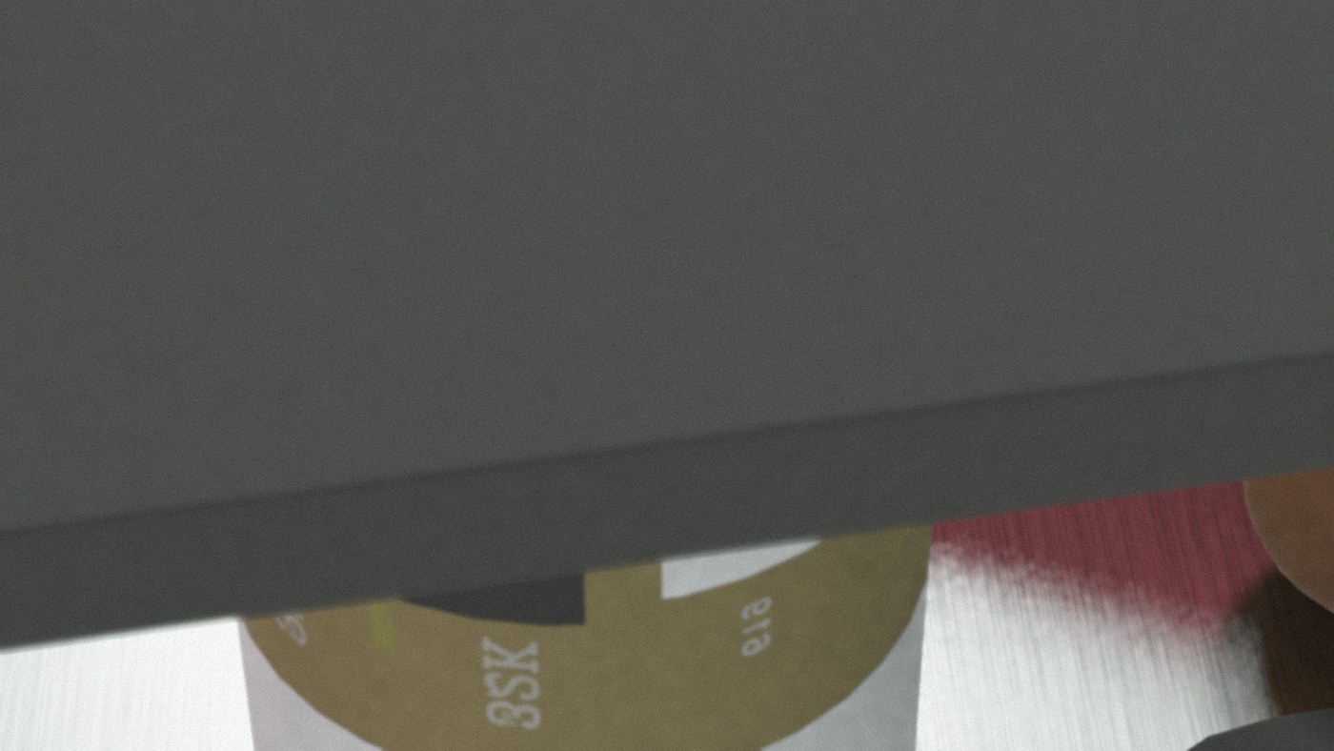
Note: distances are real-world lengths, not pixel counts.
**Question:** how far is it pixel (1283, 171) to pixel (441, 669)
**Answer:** 13.8 cm.

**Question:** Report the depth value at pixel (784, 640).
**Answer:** 31.8 cm.

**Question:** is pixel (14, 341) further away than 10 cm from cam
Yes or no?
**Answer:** Yes.

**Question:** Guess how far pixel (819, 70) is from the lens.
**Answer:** 18.4 cm.

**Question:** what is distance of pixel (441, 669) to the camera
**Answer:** 31.4 cm.

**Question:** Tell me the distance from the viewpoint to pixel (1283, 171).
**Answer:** 19.6 cm.

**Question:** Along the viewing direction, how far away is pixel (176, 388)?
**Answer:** 19.1 cm.

